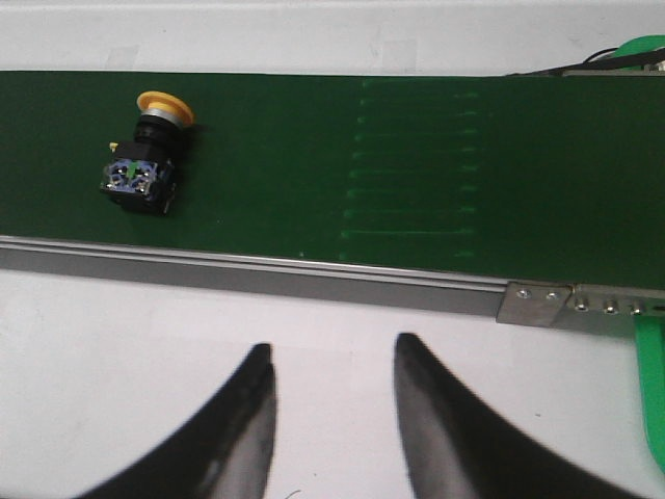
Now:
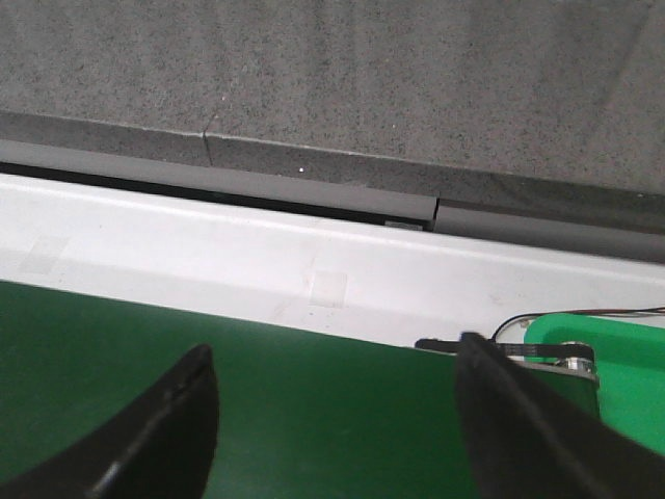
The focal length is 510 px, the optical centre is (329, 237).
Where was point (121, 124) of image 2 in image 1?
out of view
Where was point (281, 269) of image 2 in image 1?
[348, 45]
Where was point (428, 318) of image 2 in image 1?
[505, 68]
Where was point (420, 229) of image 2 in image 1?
out of view
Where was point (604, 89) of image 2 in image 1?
out of view
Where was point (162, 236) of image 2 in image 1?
[225, 31]
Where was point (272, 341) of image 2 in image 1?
[356, 88]
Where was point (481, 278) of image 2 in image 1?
[559, 22]
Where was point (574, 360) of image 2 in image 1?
[664, 63]
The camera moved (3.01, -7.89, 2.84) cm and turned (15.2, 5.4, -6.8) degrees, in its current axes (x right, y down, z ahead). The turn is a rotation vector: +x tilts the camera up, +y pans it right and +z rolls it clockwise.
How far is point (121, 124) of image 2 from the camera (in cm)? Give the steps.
Match in image 1: out of view, so can't triangulate
Depth ≈ 48.9 cm
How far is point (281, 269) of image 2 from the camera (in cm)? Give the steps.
Match in image 1: (348, 45)
Lens distortion: small
Corrected for the turn = (348, 45) rotated by (-15.2, -5.4, 6.8) degrees = (314, 189)
Parallax in y = 189 − 269 = -80 px
Pixels from centre = 189 − 237 = -48 px
Depth = (focal length × move down − pixels from centre × move ahead) ÷ parallax = (510 × (-7.89) − (-48) × 2.84) ÷ (-80) = (-4023.9 − (-136.32)) ÷ (-80) = -3887.58 ÷ (-80) = 48.6 cm
